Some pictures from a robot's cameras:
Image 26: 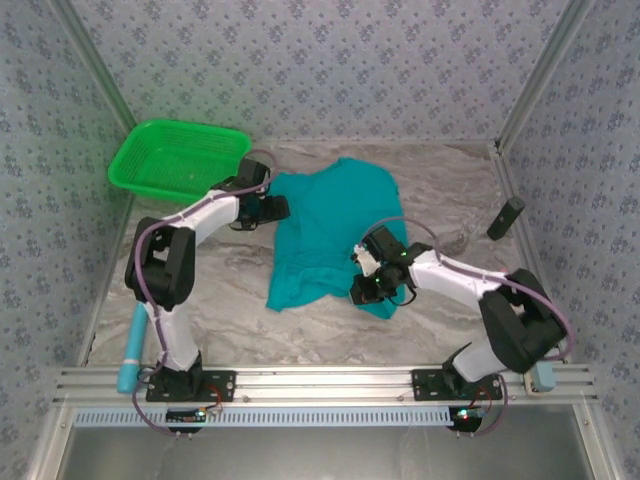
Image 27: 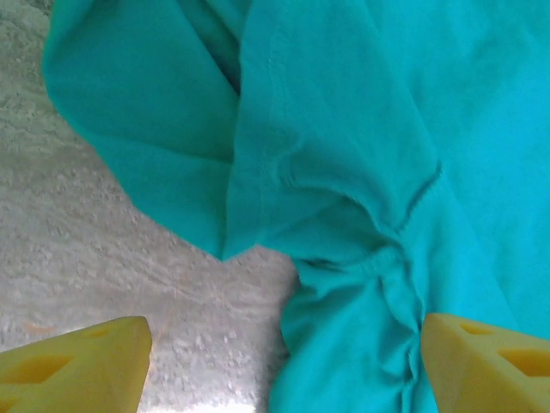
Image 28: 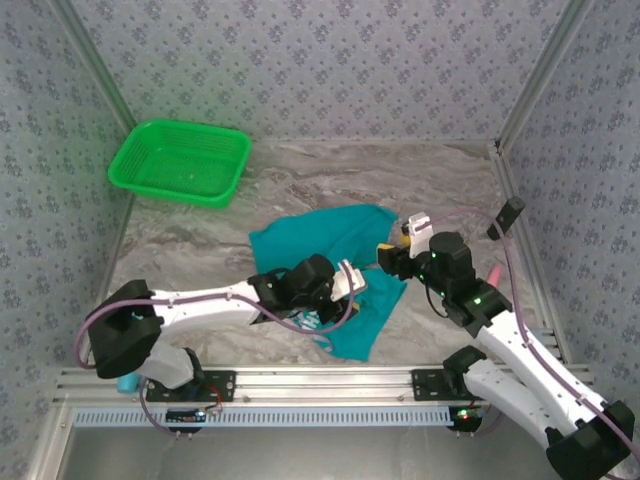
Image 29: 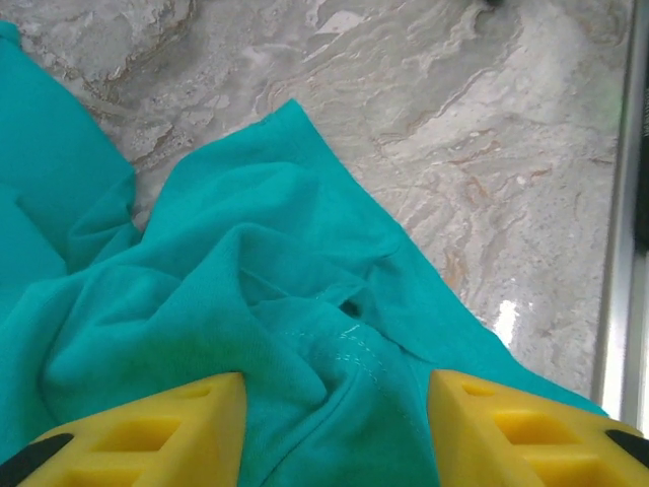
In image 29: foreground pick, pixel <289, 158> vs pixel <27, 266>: pixel <27, 266>
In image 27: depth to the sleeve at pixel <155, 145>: 124 mm
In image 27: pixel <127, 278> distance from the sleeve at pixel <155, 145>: 51 mm
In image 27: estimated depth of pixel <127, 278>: 128 mm
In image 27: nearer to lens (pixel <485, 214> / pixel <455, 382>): pixel <455, 382>
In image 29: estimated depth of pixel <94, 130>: 237 mm
